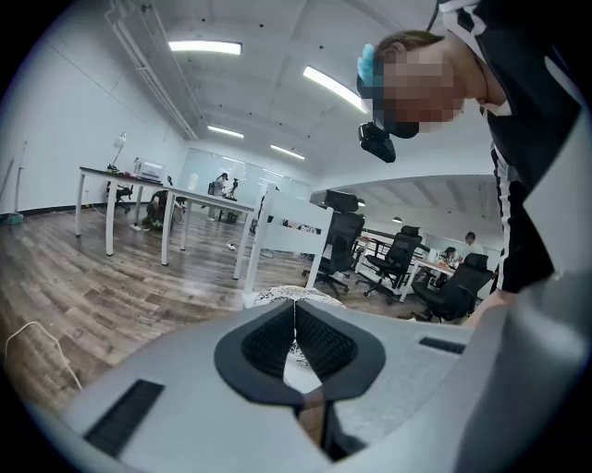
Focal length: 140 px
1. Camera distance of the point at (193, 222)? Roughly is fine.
About 318 cm
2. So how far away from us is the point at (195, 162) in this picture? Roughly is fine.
About 431 cm
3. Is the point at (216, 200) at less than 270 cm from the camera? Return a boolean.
True
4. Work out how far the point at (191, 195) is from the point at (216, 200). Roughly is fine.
About 25 cm
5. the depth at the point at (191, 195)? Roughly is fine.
About 106 cm
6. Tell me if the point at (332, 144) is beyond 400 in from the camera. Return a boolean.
False
